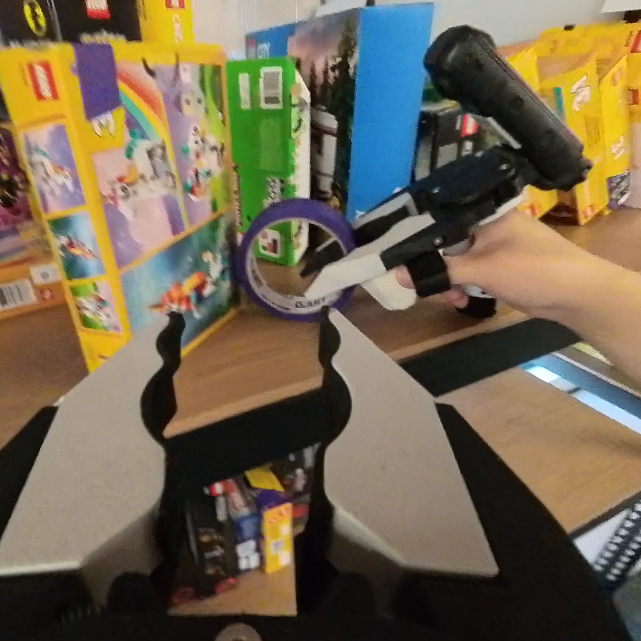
Operator: Compute the depth of the spot at pixel (64,197) in camera coordinates.
Robot: Maybe 214 mm.
Operator: Is the camera closer to the spot at pixel (467,224) than to the spot at pixel (77,64)? Write 1 for yes and 0 for no.
Robot: 0
Operator: From the camera, how far is the spot at pixel (118,195)?
Robot: Depth: 224 mm.
Operator: For this image, determine the depth of the spot at pixel (127,167).
Robot: Roughly 228 mm.
Operator: Estimate depth: the spot at pixel (260,75).
Robot: Estimated at 402 mm.
